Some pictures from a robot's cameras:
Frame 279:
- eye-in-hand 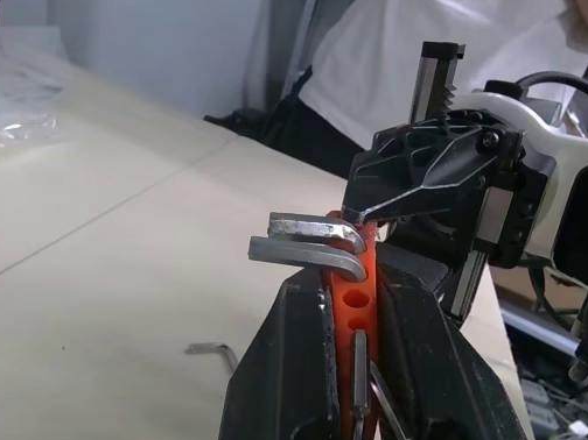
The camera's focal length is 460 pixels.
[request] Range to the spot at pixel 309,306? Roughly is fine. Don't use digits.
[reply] Seventy-two millimetres
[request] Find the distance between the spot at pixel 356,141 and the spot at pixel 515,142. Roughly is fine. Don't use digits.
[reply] Six hundred seventy-one millimetres
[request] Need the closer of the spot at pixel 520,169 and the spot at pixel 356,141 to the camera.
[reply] The spot at pixel 520,169
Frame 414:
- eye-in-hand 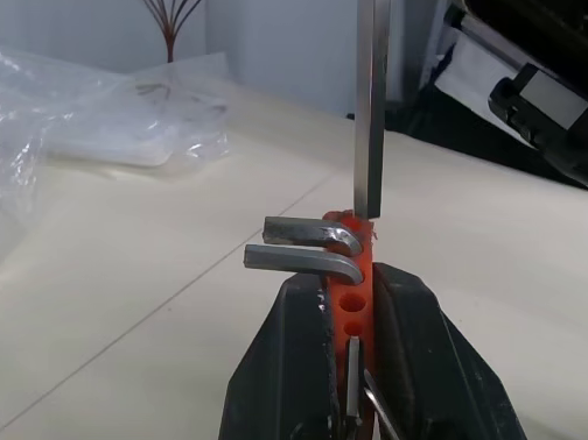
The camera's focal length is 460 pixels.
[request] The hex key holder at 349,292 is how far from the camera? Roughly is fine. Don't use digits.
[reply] Eighty millimetres
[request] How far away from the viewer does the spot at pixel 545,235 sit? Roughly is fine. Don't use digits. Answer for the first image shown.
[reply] One hundred forty-nine millimetres
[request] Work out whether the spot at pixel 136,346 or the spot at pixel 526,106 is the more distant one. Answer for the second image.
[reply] The spot at pixel 136,346
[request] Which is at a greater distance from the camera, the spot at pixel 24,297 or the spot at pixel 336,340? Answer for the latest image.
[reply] The spot at pixel 24,297
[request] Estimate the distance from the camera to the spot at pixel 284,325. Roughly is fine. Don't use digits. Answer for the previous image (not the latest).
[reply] Sixty-eight millimetres
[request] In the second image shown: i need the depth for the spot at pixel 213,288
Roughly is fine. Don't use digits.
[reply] Three hundred thirty-nine millimetres
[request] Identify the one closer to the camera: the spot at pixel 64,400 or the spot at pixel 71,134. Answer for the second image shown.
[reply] The spot at pixel 64,400
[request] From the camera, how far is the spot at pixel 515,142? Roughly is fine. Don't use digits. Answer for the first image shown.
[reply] One hundred forty-three millimetres
